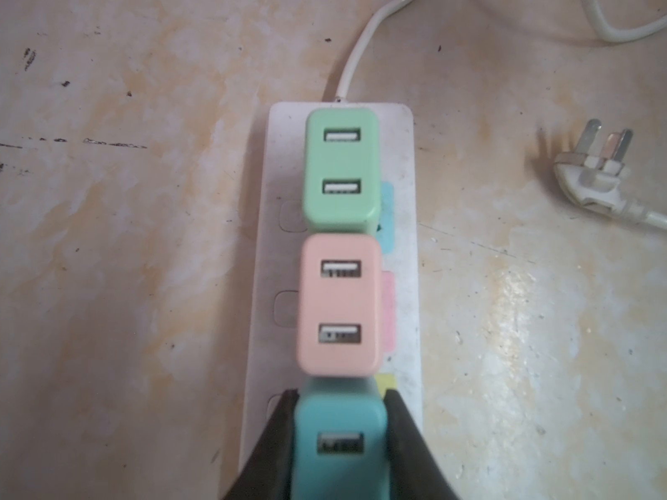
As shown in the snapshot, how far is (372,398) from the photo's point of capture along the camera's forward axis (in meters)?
0.077

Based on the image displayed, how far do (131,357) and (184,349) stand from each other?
2.9 cm

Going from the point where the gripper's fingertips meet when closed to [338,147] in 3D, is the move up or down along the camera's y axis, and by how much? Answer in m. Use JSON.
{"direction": "up", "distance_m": 0.082}

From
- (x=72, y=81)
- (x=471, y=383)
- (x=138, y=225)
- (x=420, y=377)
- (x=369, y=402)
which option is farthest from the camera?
(x=72, y=81)

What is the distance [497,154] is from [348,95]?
0.101 meters

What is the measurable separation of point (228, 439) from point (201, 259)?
91 millimetres

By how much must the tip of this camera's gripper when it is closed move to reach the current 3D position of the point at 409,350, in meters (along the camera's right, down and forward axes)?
(0.032, -0.008, 0.030)

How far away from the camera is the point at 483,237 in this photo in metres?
0.162

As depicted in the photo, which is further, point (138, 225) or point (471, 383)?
point (138, 225)

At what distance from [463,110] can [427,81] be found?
1.16 inches

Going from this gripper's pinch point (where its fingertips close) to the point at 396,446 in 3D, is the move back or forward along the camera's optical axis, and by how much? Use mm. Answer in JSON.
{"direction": "back", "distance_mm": 24}

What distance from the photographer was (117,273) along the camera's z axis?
6.59 inches

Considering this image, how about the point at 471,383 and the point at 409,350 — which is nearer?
the point at 409,350

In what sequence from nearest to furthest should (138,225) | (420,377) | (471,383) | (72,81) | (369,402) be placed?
(369,402), (420,377), (471,383), (138,225), (72,81)

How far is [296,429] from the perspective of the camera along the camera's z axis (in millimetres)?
77

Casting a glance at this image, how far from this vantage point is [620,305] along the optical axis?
152mm

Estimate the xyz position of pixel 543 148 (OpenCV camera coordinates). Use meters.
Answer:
(0.132, -0.059, 0.171)

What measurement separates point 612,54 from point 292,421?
0.280m

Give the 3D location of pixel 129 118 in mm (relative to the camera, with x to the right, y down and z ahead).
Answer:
(-133, -80, 187)

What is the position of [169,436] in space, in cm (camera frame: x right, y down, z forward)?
(-8.5, 9.0, 15.0)

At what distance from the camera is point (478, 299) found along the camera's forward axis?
15.6cm

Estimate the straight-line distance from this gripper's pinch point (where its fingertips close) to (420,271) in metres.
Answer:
0.090

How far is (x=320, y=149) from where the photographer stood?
9.3 cm

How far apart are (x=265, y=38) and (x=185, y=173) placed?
0.341 ft

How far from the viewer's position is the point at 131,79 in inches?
7.57

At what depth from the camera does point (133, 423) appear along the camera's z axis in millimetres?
152
